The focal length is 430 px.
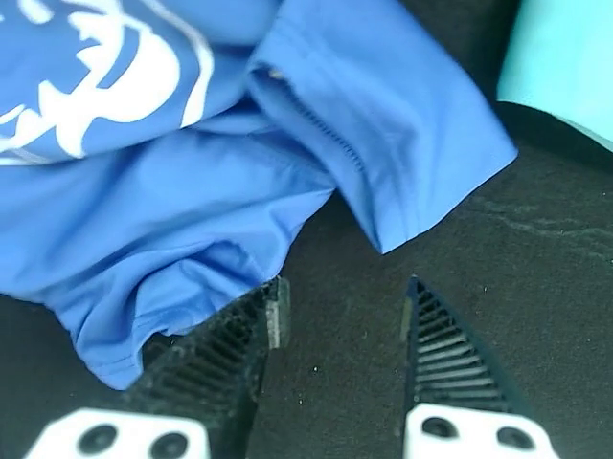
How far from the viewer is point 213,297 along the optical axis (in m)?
0.210

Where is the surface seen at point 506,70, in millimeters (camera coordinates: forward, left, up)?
(180, -84, 63)

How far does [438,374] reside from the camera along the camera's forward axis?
0.302 ft

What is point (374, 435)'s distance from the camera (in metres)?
0.277

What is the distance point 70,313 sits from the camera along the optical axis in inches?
9.24

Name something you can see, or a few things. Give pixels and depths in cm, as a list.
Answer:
- sleeve (402,152): 17.6 cm

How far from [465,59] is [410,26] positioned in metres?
0.041

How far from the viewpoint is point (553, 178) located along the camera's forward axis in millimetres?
218

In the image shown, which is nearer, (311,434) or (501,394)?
(501,394)

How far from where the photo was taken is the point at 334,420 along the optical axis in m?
0.273

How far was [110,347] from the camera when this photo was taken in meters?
0.236

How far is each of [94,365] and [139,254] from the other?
72 millimetres

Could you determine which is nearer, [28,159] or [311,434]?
[28,159]

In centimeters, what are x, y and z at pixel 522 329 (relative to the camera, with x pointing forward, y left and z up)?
(24.9, -12.5, -6.0)

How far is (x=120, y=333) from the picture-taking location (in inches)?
9.27

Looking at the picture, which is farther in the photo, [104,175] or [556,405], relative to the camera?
[556,405]

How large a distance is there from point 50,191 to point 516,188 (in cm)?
23.1

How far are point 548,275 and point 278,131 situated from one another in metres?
0.165
